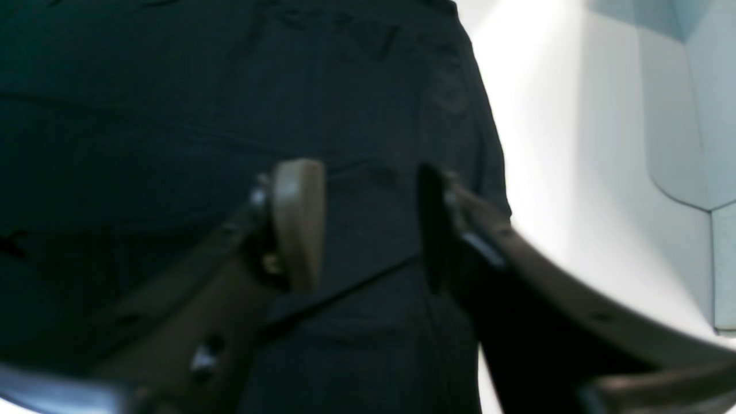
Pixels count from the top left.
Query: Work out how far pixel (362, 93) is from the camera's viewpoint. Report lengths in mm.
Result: Approx. 266 millimetres
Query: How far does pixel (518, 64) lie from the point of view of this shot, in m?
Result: Approx. 0.294 metres
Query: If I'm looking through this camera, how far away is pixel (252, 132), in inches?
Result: Approx. 9.7 inches
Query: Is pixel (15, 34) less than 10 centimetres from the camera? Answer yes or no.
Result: No
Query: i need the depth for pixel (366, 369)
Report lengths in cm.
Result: Approx. 20.4 centimetres
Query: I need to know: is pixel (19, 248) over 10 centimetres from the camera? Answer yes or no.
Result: Yes
